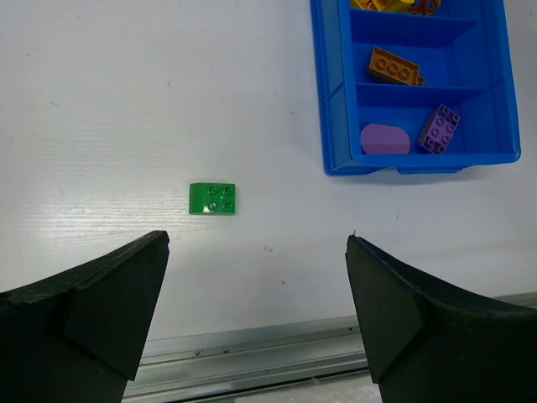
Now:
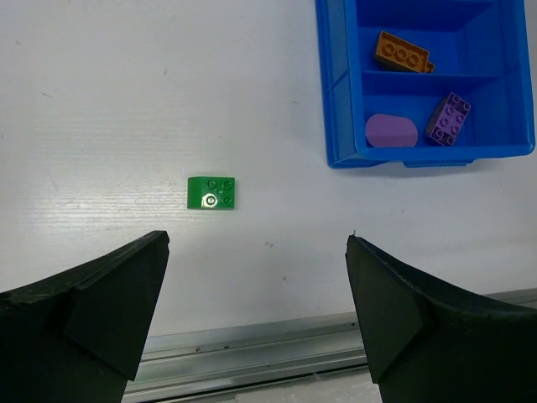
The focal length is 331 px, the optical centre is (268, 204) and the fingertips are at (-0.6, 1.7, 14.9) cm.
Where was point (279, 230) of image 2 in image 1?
[278, 235]
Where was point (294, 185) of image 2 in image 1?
[293, 191]
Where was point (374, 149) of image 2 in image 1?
[369, 155]
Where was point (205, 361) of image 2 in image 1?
[205, 365]
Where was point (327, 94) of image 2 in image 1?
[324, 105]
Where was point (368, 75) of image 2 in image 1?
[363, 86]
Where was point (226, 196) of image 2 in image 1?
[227, 202]
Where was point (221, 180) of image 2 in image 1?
[222, 186]
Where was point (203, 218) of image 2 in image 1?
[204, 223]
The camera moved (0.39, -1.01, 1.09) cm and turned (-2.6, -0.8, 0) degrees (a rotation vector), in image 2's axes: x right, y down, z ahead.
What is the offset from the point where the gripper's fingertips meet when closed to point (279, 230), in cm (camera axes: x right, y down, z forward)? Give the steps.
Same point in image 1: (278, 235)
Lens distortion: small
Corrected for the turn = (278, 235) rotated by (2.6, 0.8, 0) degrees = (283, 220)
Parallax in y = 220 − 230 = -10 px
Pixels from centre = 220 − 204 = 16 px
Depth = (focal length × move down − pixels from centre × move ahead) / parallax = (331 × (-1.01) − 16 × 1.09) / (-10) = (-334.31 − 17.44) / (-10) = -351.75 / (-10) = 35.2 cm
Right of the camera = (x − centre x) × depth / focal length = (279 − 268) × 35.2 / 331 = 1.2 cm
Down from the camera = (y − centre y) × depth / focal length = (230 − 204) × 35.2 / 331 = 2.8 cm
From the fingertips = (right, down, depth) − fingertips = (1.2, 2.8, 35.2) − (-0.6, 1.7, 14.9) = (1.8, 1.1, 20.3) cm
Would closing now pinch that exact spot? no
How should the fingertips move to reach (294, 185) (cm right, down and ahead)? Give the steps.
Same point in image 1: (293, 191)
Lens distortion: small
Corrected for the turn = (293, 191) rotated by (2.6, 0.8, 0) degrees = (298, 176)
Parallax in y = 176 − 185 = -9 px, too small to triangulate
Depth by eye ≈ 36.5 cm
Right of the camera = (x − centre x) × depth / focal length = (294 − 268) × 36.5 / 331 = 2.9 cm
Down from the camera = (y − centre y) × depth / focal length = (185 − 204) × 36.5 / 331 = -2.1 cm
From the fingertips = (right, down, depth) − fingertips = (2.9, -2.1, 36.5) − (-0.6, 1.7, 14.9) = (3.5, -3.8, 21.6) cm
Would closing now pinch that exact spot? no
